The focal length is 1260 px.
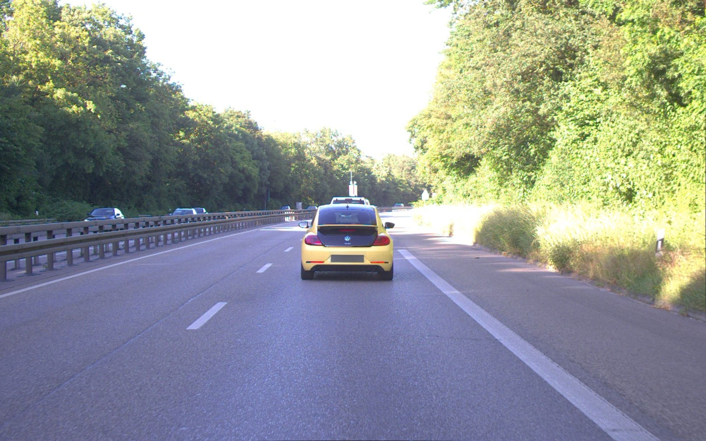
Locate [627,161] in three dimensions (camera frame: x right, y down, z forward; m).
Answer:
(8.02, -1.57, 36.56)

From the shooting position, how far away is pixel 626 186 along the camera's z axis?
3527 centimetres

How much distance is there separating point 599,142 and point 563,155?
8.44 m

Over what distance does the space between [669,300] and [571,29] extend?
34.8 metres

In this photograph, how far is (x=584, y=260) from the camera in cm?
2636

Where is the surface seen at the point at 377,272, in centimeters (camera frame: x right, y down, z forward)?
(48, 101, 2279)

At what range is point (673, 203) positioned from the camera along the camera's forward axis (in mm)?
32530

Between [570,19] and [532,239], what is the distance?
3122cm

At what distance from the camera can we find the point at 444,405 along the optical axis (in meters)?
9.58

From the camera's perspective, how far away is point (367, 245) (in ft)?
74.5

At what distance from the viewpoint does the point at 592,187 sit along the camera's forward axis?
144 ft

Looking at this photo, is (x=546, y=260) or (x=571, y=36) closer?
(x=546, y=260)

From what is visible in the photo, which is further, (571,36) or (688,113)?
(571,36)

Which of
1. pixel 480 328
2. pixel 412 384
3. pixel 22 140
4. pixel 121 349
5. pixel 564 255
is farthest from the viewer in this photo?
pixel 22 140

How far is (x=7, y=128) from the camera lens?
74.0 metres

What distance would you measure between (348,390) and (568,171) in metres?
39.7

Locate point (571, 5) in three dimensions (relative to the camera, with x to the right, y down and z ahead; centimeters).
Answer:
(924, -877, 5282)

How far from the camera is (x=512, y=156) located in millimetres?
66535

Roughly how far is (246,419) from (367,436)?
3.23ft

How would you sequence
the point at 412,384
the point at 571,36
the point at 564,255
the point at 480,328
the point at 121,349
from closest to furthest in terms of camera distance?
1. the point at 412,384
2. the point at 121,349
3. the point at 480,328
4. the point at 564,255
5. the point at 571,36

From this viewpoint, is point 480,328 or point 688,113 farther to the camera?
point 688,113

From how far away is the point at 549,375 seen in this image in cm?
1115

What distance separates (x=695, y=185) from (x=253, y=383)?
22018 mm
